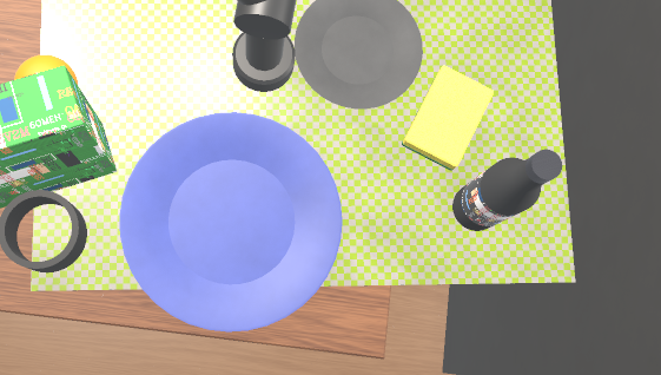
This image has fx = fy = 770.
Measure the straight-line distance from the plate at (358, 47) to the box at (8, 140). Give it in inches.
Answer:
18.1 inches
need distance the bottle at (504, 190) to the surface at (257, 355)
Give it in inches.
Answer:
44.5 inches
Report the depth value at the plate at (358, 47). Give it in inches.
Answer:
39.2 inches
